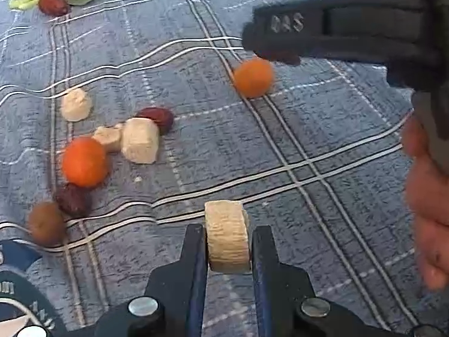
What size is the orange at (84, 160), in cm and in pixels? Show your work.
Actual span ≈ 3.3 cm
Edges: (84, 136), (84, 188)
Span in the image = 188 − 136 = 52 px
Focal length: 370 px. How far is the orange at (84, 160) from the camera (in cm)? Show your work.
Depth = focal length × actual span ÷ span in the image = 370 × 3.3 ÷ 52 = 23.5 cm
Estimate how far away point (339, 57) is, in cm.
11.7
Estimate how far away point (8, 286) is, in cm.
18.2
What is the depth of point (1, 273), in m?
0.187
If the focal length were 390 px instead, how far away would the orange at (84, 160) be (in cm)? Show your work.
Depth = focal length × actual span ÷ span in the image = 390 × 3.3 ÷ 52 = 24.8 cm
